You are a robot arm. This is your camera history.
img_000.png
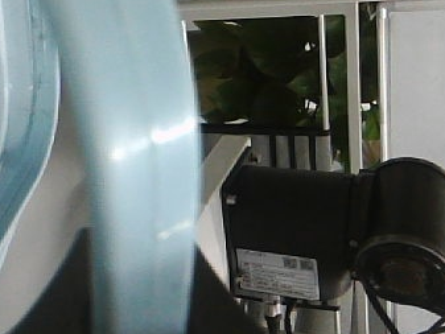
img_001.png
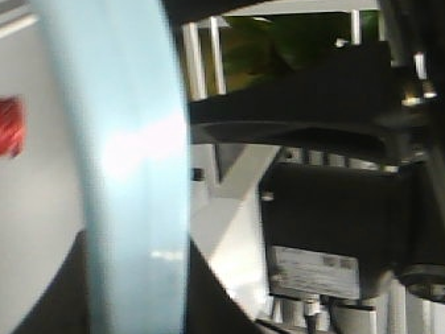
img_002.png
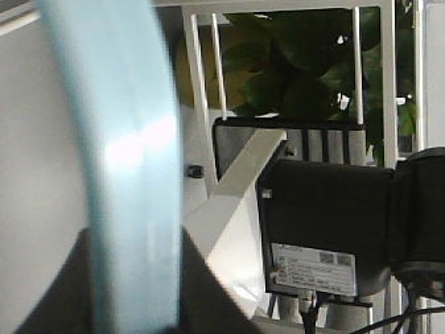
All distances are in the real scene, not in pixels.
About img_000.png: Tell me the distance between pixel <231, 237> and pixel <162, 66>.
about 41.8 centimetres
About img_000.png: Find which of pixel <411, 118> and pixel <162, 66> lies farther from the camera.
pixel <411, 118>
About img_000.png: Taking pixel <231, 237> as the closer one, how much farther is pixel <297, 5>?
about 57.3 centimetres
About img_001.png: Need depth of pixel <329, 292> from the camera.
about 51.2 centimetres
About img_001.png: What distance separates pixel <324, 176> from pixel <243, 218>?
about 7.2 centimetres
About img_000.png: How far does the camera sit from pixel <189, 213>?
about 8.0 centimetres
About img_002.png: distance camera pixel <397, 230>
about 47.4 centimetres
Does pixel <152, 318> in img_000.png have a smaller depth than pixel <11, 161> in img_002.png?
yep
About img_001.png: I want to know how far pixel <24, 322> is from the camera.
about 8.7 centimetres
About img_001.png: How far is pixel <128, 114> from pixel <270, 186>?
about 43.7 centimetres
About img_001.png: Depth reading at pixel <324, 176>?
about 50.4 centimetres
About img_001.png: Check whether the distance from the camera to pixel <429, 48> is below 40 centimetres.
yep
